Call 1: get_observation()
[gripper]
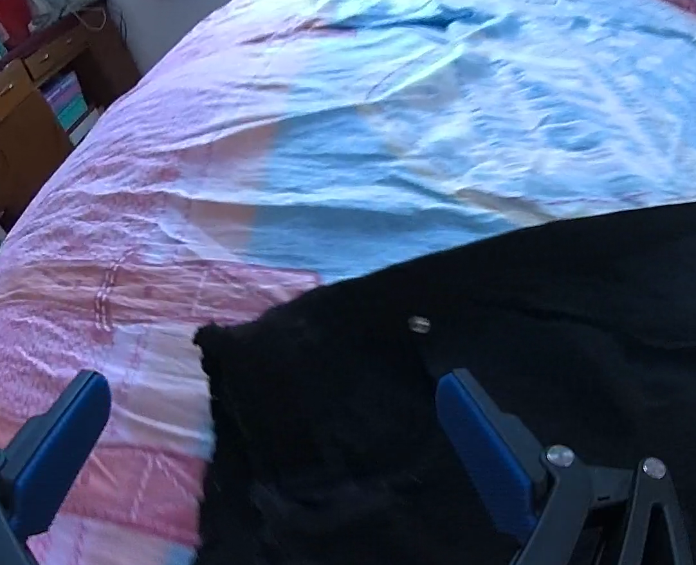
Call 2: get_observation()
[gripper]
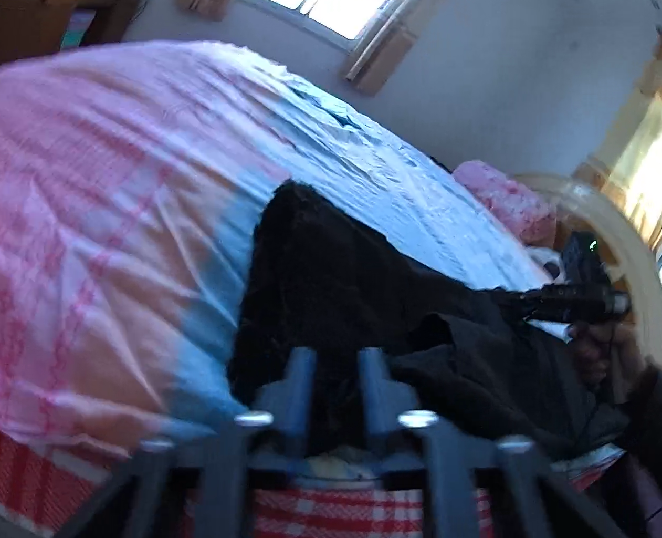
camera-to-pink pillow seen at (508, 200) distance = 54.3in.
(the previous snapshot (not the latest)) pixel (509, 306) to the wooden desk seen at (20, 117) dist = 65.3in.
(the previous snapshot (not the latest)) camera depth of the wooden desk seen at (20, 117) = 39.5in.
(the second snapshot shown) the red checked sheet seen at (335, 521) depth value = 4.4in.
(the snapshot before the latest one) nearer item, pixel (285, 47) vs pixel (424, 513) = Pixel (424, 513).
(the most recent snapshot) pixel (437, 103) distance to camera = 86.7in.
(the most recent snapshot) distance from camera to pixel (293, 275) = 6.6in.
